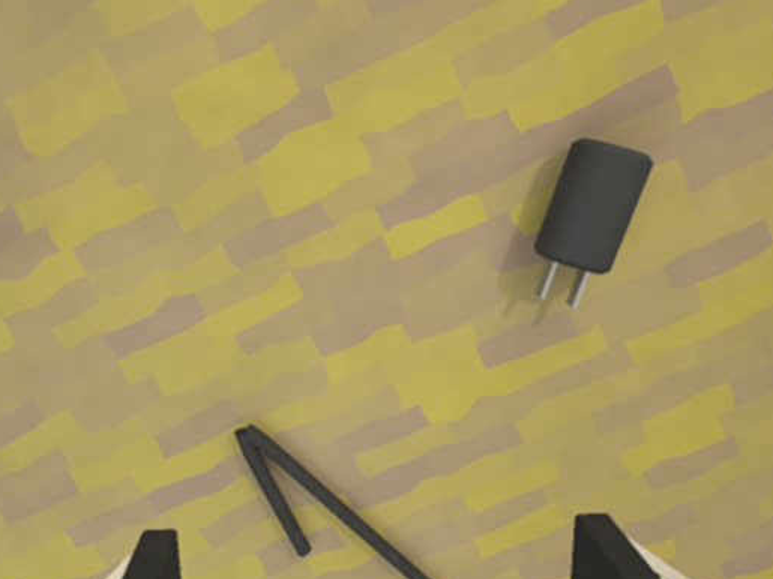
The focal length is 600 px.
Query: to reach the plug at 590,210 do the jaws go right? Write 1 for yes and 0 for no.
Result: 1
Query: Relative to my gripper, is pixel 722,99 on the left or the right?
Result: right
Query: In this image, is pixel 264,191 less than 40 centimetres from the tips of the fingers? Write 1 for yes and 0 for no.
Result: 1
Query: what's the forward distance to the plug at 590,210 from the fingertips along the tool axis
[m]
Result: ~0.118 metres
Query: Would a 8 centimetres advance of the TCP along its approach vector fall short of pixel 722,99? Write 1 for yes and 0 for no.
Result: 1
